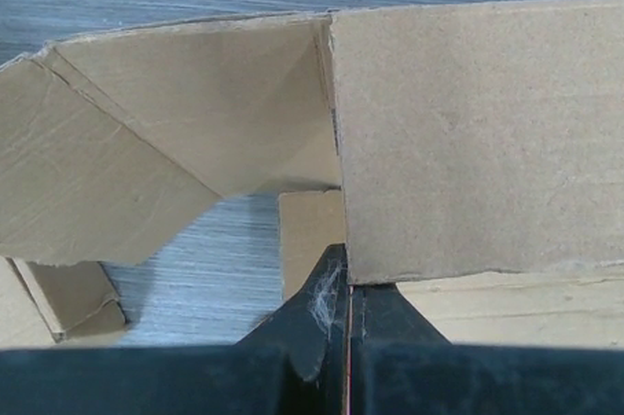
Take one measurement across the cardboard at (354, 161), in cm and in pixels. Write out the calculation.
Physical size ≈ 5.6 cm
Edge pixels: (346, 11), (362, 281)
Size in pixels = √((362 - 346)² + (281 - 11)²) = 270 px
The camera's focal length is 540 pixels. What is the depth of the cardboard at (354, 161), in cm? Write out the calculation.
Distance from the camera = focal length × physical size / size in pixels = 540 × 5.6 / 270 = 11.2 cm
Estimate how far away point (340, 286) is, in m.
0.112
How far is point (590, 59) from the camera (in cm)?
11.3
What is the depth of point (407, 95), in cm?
11.2
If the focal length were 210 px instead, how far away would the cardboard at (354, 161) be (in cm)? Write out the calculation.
Distance from the camera = focal length × physical size / size in pixels = 210 × 5.6 / 270 = 4.4 cm
